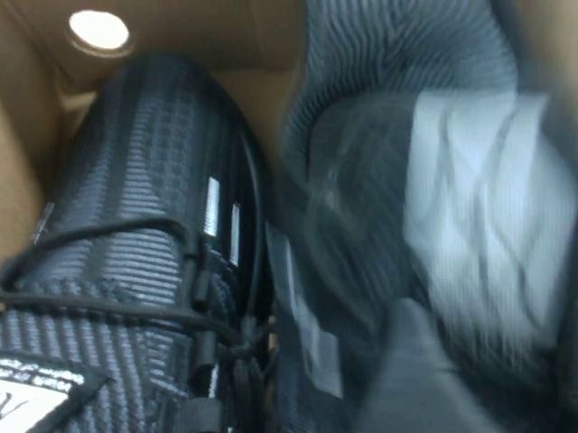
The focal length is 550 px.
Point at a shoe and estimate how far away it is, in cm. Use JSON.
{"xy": [133, 299], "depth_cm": 16.8}
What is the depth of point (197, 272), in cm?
17.9
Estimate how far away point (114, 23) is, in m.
0.250
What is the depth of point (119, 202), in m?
0.193
